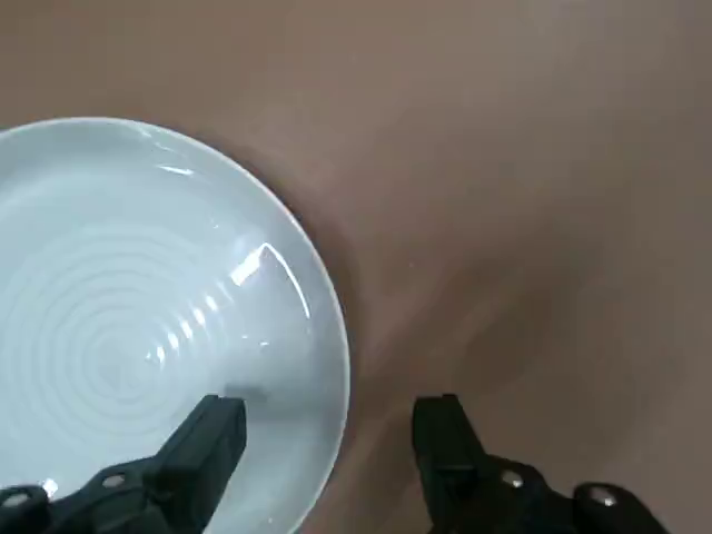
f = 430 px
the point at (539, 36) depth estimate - 0.165 meters
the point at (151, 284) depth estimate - 0.169 meters
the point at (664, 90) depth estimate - 0.165 meters
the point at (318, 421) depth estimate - 0.163 meters
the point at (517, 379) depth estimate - 0.170 meters
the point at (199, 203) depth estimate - 0.165 meters
